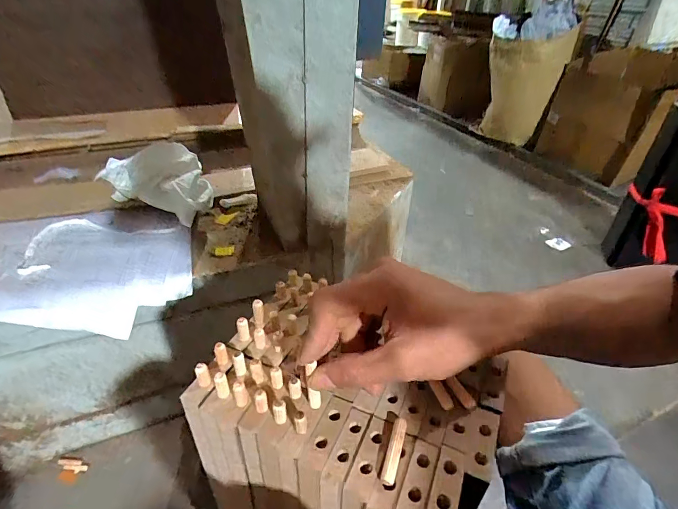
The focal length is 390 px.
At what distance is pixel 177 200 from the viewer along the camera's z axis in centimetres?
64.6

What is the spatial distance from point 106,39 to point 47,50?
6.37 inches

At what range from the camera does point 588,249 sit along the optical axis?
1.343 metres

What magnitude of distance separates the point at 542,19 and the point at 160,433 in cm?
206.7

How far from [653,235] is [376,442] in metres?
1.211

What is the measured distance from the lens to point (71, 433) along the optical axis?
679mm

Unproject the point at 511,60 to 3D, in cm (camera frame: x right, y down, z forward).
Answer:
(72.7, -81.5, 163.5)

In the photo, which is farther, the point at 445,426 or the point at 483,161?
the point at 483,161

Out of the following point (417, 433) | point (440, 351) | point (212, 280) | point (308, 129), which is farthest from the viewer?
point (212, 280)

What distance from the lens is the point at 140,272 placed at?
58.7 cm

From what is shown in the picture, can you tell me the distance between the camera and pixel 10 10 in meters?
0.928

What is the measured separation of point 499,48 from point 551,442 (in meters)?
1.779

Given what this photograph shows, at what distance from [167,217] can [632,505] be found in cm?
74.1

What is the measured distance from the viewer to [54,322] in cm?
52.3

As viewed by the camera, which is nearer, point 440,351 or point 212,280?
point 440,351

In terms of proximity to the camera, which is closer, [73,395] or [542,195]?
[73,395]

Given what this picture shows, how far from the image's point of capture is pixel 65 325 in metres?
0.528

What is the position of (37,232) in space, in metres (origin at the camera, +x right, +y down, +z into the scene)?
(-0.505, -0.037, 0.655)

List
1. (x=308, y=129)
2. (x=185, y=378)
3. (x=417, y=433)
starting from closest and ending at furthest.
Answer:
(x=417, y=433) → (x=308, y=129) → (x=185, y=378)

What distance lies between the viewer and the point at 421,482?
22.9 centimetres

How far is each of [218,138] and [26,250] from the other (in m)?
0.477

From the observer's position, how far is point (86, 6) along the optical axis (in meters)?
0.917

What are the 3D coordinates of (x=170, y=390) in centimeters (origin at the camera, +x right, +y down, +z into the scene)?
(-30.8, 24.8, 71.7)
